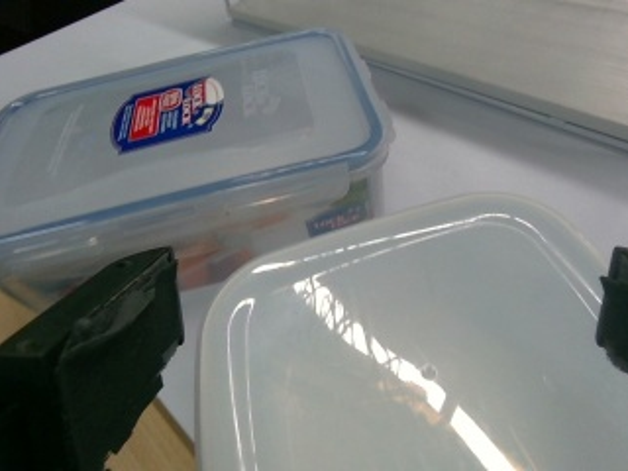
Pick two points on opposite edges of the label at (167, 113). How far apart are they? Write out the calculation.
Real size ≈ 5.3 cm
Edges: (113, 127), (222, 100)
Apparent size = √((222 - 113)² + (127 - 100)²) = 112 px
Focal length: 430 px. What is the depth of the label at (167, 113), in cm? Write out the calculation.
Depth = focal length · real size / apparent size = 430 · 5.3 / 112 = 20.3 cm
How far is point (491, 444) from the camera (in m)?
0.152
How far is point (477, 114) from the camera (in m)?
0.282
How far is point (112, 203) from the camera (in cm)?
16.7
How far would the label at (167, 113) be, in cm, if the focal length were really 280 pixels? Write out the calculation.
Depth = focal length · real size / apparent size = 280 · 5.3 / 112 = 13.2 cm
